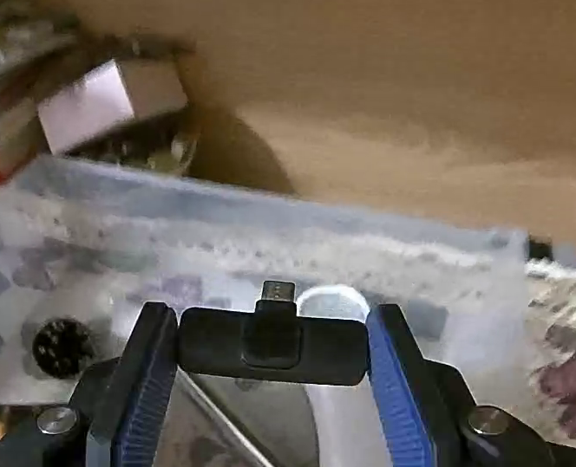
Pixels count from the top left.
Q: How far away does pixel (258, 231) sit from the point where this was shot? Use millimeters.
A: 304 millimeters
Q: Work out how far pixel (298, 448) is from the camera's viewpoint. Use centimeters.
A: 22.2 centimeters
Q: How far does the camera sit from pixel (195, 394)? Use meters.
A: 0.245 meters
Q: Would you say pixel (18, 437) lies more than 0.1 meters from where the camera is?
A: no
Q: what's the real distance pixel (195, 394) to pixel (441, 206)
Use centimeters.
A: 20.8 centimeters
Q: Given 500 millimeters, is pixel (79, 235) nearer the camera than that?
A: yes
